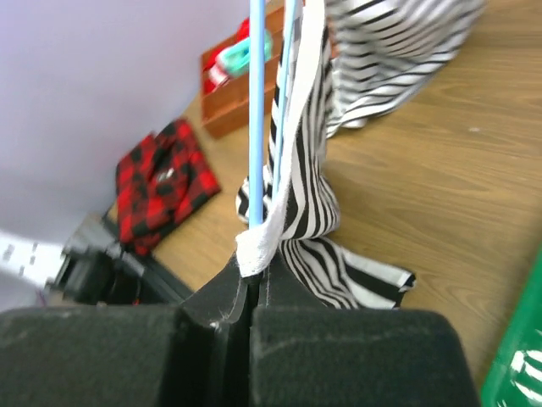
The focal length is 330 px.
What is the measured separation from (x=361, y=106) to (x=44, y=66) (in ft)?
1.966

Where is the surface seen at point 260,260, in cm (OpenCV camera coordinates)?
(-0.4, 1.8, 10.5)

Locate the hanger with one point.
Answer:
(256, 111)

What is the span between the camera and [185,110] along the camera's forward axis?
81.8 cm

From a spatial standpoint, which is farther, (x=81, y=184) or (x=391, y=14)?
(x=81, y=184)

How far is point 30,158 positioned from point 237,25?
1.986 feet

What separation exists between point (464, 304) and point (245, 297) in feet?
1.208

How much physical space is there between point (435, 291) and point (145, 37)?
76.3 cm

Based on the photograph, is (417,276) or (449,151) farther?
(449,151)

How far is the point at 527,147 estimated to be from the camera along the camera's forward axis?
414 millimetres

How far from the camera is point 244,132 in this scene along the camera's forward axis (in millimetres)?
675

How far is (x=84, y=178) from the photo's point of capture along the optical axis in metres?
0.752

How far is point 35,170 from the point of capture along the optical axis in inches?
26.75

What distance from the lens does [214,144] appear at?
702 millimetres

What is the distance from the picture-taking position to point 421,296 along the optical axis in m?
0.392

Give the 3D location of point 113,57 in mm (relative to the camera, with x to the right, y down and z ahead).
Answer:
(-344, -319, 710)

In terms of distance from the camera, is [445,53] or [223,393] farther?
[445,53]

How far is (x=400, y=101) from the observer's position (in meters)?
0.530
